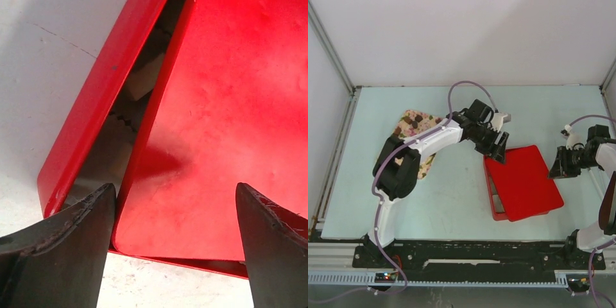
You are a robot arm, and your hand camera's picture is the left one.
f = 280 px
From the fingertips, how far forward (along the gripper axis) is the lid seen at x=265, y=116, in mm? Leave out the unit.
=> 49
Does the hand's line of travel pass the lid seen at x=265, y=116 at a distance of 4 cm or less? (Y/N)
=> N.
